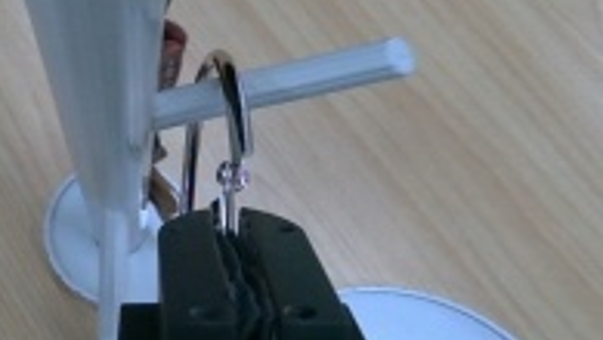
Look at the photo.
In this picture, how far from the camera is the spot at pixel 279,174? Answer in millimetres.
288 millimetres
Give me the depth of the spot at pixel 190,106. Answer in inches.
4.8 inches
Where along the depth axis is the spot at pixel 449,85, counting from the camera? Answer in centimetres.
31.7 centimetres
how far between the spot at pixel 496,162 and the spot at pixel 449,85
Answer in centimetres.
3.9 centimetres
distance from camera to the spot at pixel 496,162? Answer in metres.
0.312 metres
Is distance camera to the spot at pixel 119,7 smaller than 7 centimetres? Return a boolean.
false
